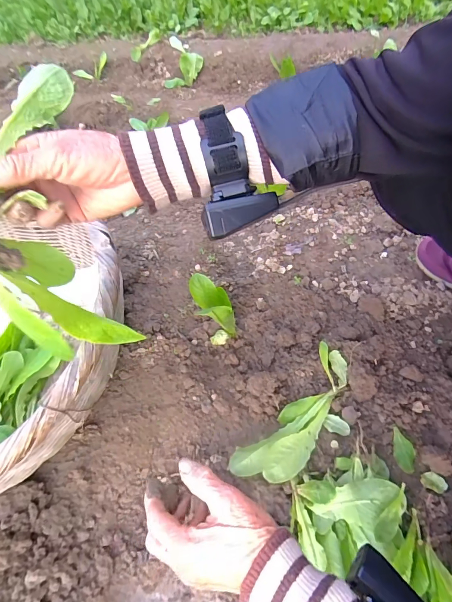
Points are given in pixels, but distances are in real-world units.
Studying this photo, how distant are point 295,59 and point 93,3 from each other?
962 millimetres

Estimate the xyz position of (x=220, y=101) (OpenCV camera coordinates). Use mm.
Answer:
(-17, -654, 1031)

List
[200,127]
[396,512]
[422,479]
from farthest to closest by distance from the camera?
[422,479]
[396,512]
[200,127]

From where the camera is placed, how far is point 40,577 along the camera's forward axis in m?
0.428

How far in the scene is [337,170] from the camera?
0.270 m

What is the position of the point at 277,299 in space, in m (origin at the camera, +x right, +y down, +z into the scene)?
(0.096, -0.006, 0.603)

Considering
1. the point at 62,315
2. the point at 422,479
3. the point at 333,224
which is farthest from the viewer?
the point at 333,224

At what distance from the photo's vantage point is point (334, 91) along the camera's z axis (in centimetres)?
24.4

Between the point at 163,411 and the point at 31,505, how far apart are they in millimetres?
189

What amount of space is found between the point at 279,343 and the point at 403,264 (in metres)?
0.273

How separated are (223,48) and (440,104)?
122.0cm

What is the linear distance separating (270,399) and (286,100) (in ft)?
1.264

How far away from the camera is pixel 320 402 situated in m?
0.481

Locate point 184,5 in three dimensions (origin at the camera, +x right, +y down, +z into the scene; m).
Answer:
(-0.171, -1.241, 1.297)

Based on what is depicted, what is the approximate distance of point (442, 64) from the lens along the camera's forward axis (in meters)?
0.183

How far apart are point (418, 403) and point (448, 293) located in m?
0.194

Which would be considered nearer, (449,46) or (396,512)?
(449,46)

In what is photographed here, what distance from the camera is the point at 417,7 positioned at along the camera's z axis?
111.9 centimetres

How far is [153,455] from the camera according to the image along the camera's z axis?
50.9 cm

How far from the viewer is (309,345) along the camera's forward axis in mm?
541

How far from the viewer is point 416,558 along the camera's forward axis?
1.203 feet

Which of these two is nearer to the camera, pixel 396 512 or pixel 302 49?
pixel 396 512

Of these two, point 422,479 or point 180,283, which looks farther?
point 180,283
